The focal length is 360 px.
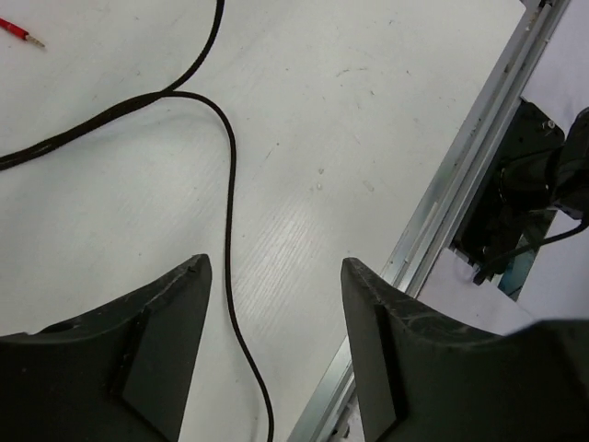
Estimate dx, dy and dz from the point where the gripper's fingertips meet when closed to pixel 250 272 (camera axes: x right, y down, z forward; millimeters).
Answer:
(-27, 25, 169)

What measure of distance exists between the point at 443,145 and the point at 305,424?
12.27 inches

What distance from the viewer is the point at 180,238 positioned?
0.303m

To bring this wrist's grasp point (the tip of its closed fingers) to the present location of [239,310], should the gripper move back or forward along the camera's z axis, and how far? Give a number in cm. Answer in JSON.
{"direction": "forward", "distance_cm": 16.5}

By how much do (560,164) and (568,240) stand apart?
184mm

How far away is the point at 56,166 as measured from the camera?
0.917 feet

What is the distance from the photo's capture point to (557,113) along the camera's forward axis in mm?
436

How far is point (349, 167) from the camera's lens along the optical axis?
0.353 meters

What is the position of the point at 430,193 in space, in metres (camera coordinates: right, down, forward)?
(0.150, -0.032, 0.379)

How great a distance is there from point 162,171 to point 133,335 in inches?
9.69

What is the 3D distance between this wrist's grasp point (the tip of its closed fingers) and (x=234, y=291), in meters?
0.174

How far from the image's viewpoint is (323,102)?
0.349 metres

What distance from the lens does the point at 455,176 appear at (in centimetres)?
39.4

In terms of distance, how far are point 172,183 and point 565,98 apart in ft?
1.567

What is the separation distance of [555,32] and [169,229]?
513mm

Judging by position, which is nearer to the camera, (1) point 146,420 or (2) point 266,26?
(1) point 146,420

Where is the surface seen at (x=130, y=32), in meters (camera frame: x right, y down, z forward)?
(-0.133, -0.161, 0.301)

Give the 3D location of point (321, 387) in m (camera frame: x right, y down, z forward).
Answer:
(0.031, 0.150, 0.332)

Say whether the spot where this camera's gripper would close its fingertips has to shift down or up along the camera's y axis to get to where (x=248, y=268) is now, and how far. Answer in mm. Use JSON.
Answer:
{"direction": "down", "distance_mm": 22}

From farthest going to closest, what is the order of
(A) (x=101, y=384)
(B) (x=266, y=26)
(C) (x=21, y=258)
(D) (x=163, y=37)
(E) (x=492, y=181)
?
(E) (x=492, y=181) → (B) (x=266, y=26) → (D) (x=163, y=37) → (C) (x=21, y=258) → (A) (x=101, y=384)

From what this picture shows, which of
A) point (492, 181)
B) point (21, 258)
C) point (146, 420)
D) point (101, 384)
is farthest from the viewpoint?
point (492, 181)

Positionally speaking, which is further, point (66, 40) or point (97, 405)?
point (66, 40)

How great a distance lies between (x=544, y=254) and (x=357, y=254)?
25.0 centimetres

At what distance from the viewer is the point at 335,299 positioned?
0.340 m

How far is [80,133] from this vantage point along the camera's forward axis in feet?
0.937

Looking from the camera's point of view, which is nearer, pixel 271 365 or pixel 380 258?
pixel 271 365

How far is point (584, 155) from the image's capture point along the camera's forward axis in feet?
0.942
